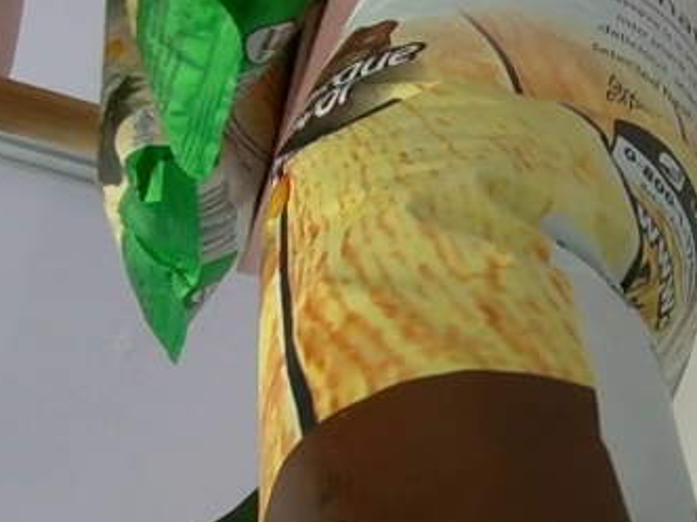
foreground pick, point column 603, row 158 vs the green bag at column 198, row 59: point column 603, row 158
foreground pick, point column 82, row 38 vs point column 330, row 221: point column 330, row 221
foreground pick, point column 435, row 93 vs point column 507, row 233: point column 507, row 233
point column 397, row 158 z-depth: 106 mm
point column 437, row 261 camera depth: 90 mm
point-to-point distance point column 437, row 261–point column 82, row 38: 798 mm
